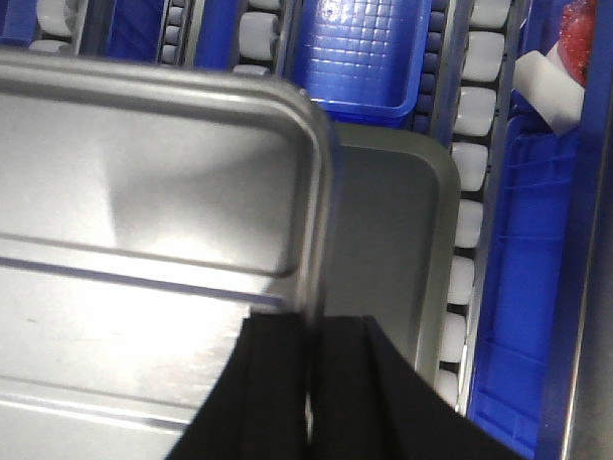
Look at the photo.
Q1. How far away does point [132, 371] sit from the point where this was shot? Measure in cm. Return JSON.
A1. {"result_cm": 14.5}

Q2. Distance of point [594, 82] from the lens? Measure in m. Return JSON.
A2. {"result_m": 0.275}

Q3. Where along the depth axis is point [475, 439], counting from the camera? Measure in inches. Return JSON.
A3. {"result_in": 2.8}

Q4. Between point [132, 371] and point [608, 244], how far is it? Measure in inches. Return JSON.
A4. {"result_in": 9.4}

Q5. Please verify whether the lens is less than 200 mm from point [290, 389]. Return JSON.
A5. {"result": true}

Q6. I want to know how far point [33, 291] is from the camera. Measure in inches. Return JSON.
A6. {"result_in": 5.7}

